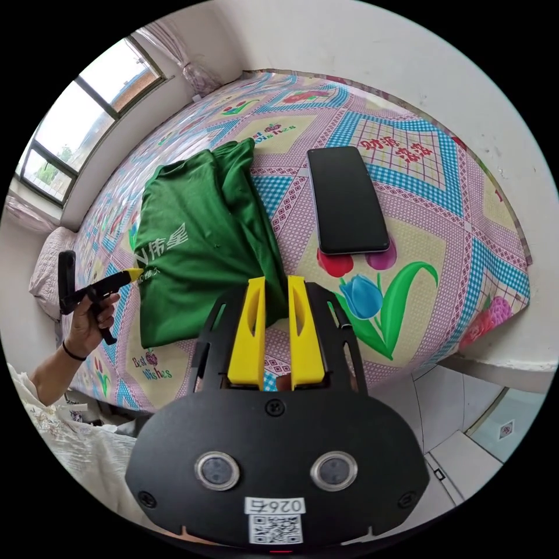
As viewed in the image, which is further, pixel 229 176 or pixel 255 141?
pixel 255 141

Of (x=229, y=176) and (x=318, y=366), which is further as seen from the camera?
(x=229, y=176)

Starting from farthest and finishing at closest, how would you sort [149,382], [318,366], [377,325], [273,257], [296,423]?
[149,382] > [273,257] > [377,325] > [318,366] > [296,423]

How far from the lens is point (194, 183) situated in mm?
230

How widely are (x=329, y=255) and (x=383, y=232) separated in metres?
0.059

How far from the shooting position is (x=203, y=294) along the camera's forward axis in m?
0.183

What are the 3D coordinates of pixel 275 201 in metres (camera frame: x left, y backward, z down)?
(0.007, -0.190, -0.102)

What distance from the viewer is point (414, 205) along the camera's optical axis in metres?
0.135

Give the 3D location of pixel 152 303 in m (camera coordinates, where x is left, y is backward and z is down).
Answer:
(0.195, -0.203, 0.030)

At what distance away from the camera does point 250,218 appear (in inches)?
7.07

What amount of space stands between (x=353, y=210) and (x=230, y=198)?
151 millimetres

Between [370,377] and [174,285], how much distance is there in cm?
25.0

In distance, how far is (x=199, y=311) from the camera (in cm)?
18.0

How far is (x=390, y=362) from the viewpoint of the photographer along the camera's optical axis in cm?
11.7

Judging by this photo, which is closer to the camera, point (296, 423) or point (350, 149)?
point (296, 423)

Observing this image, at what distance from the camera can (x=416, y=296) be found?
0.120 m

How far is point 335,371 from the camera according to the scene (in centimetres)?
6.1

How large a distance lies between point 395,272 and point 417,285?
0.026m

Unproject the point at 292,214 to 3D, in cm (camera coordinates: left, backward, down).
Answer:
(-1.3, -17.9, -7.9)

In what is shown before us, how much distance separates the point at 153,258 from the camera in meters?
0.218

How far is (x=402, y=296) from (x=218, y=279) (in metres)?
0.191

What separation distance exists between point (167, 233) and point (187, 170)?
14.9 cm

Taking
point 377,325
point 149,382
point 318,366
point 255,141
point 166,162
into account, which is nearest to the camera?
point 318,366
